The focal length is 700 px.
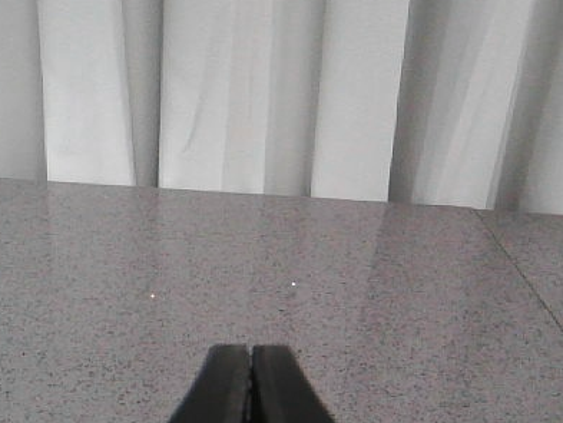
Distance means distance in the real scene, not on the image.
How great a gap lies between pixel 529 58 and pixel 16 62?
58.0cm

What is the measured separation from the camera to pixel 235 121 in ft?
2.60

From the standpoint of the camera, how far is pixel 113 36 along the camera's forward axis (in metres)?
0.77

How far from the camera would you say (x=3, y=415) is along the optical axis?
0.47 metres

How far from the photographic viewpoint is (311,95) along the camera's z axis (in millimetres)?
798

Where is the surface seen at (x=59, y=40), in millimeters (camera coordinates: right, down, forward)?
(-243, -187, 769)

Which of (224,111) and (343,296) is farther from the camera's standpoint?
(224,111)

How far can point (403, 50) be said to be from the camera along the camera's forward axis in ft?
2.49

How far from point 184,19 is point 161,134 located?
5.28 inches

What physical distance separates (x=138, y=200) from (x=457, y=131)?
368mm

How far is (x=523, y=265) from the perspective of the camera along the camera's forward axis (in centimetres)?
72.5

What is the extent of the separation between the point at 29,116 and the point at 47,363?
0.41 m

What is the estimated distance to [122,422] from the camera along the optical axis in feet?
1.54

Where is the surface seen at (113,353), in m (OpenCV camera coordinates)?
(-0.130, 0.110, 0.537)

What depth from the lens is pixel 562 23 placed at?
31.19 inches

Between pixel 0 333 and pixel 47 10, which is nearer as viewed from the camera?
pixel 0 333

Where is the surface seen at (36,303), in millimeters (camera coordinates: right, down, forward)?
(-208, 78, 590)

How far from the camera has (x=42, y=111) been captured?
2.723 feet

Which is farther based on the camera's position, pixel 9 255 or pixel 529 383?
pixel 9 255

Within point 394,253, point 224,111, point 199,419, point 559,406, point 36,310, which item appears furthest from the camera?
point 224,111

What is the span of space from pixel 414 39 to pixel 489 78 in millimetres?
91

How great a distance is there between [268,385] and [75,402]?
1.401 ft

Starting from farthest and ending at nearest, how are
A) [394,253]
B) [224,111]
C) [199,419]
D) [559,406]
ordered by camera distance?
[224,111]
[394,253]
[559,406]
[199,419]
